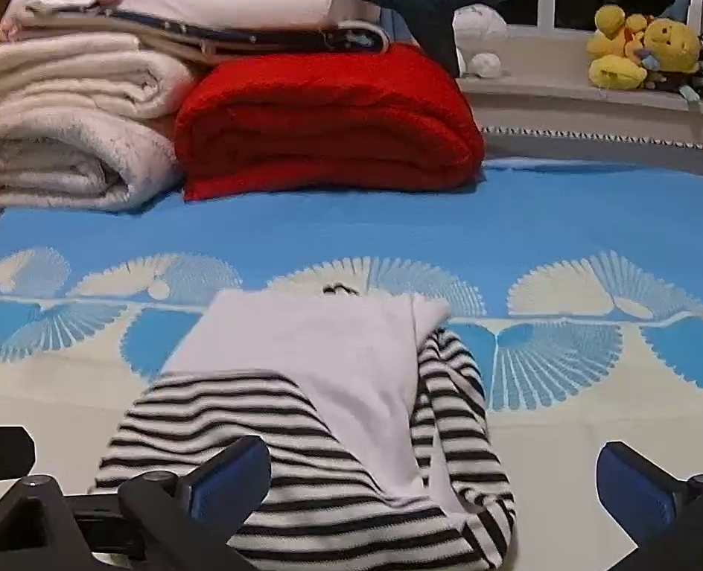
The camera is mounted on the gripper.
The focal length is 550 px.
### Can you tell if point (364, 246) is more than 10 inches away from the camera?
Yes.

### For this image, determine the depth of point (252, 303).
20.4 inches.

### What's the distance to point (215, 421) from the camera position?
14.9 inches.

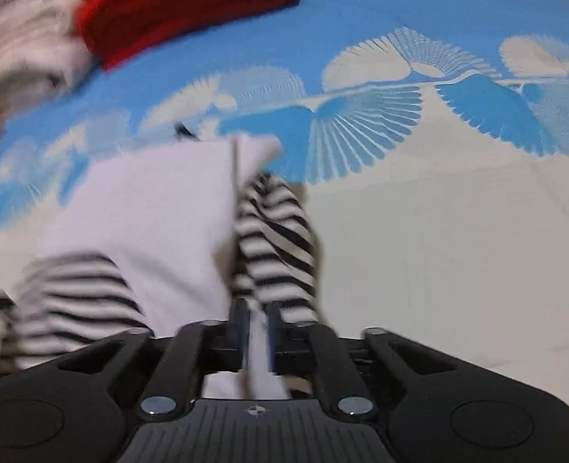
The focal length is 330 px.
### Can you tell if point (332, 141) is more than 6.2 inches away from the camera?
Yes.

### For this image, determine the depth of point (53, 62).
26.9 inches.

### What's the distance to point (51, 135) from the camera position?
25.4 inches.

